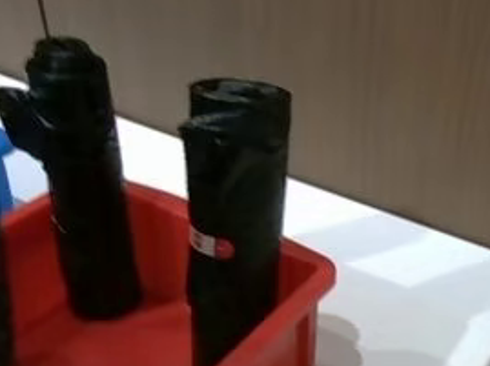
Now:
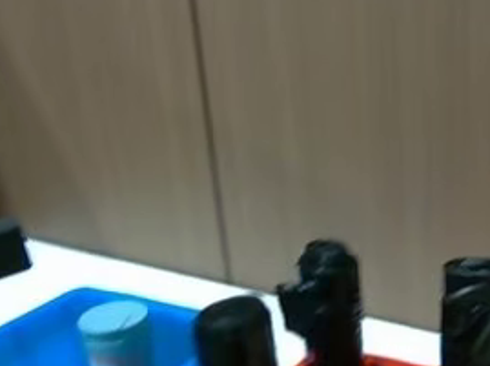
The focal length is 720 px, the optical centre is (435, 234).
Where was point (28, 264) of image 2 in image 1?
out of view
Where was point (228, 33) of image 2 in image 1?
out of view
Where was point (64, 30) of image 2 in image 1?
out of view
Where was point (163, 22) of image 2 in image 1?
out of view
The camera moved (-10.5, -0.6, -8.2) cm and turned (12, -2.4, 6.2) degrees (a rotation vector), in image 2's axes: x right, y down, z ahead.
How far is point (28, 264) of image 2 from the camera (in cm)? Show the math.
Same point in image 1: out of view, so can't triangulate
Estimated depth ≈ 23.4 cm
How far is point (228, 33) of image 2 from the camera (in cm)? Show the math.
Same point in image 1: out of view, so can't triangulate
Estimated depth ≈ 65.4 cm
